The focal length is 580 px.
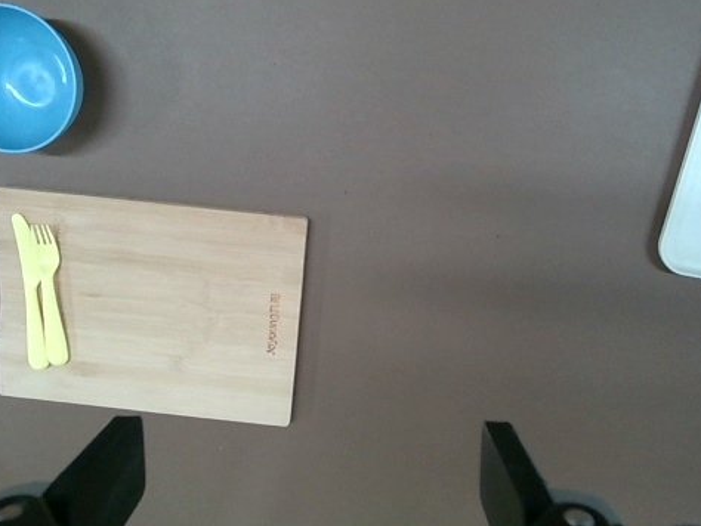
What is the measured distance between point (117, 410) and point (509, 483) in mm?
623

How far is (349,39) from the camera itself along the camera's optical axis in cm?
55.8

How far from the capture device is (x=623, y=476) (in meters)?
0.675

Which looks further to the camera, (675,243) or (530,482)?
(675,243)

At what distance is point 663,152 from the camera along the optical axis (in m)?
0.583

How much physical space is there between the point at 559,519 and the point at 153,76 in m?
0.571

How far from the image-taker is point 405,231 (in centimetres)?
60.7

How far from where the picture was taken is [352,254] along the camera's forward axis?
0.614 meters

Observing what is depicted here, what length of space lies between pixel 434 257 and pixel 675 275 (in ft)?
0.857

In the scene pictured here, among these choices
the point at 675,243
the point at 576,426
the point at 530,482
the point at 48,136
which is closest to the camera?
the point at 530,482

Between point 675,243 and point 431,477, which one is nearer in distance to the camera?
point 675,243

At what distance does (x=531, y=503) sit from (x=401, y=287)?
506 millimetres

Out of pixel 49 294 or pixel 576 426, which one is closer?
pixel 49 294

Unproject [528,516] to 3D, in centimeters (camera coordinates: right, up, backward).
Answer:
(3.6, -5.1, -11.6)

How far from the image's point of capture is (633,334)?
2.076 feet

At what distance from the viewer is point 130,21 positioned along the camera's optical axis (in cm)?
55.6

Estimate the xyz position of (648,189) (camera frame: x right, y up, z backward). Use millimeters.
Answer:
(311, 77, -593)

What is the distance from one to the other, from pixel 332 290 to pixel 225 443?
0.224 meters

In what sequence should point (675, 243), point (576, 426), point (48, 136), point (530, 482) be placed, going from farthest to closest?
point (576, 426)
point (675, 243)
point (48, 136)
point (530, 482)

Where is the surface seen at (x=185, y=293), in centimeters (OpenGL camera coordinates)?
(-17.6, -3.2, -61.3)

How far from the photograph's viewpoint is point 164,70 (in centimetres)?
56.8

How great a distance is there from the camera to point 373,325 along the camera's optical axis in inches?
24.95

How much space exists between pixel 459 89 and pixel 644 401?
407 mm
